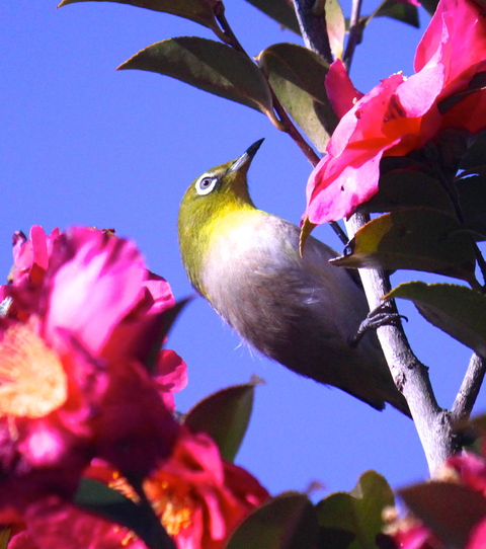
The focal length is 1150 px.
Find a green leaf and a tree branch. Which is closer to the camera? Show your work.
Green leaf: at (208, 69), depth: about 34.0 cm
Tree branch: at (409, 370), depth: about 30.5 cm
Comparison: 30.5 < 34.0
Closer: tree branch
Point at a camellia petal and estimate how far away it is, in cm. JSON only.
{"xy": [340, 88], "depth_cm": 28.9}
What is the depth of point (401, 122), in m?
0.267
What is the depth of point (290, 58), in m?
0.329
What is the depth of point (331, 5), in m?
0.404
